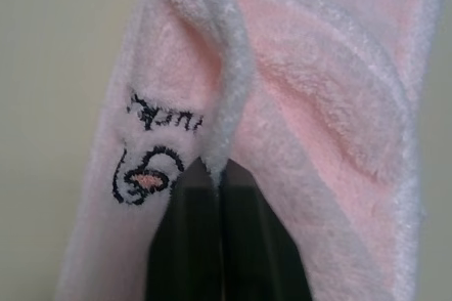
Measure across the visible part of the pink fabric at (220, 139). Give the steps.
Real size ~ 11.7 cm
Edge pixels: (99, 123), (416, 166)
Apparent size = sqrt((416 - 99)**2 + (166 - 123)**2) = 320 px
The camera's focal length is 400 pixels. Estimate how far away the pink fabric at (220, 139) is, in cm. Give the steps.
Depth = focal length * real size / apparent size = 400 * 11.7 / 320 = 14.6 cm
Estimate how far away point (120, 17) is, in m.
0.163
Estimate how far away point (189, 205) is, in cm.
10.1
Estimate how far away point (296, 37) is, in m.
0.139
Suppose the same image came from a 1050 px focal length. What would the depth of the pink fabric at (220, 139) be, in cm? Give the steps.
Depth = focal length * real size / apparent size = 1050 * 11.7 / 320 = 38.4 cm
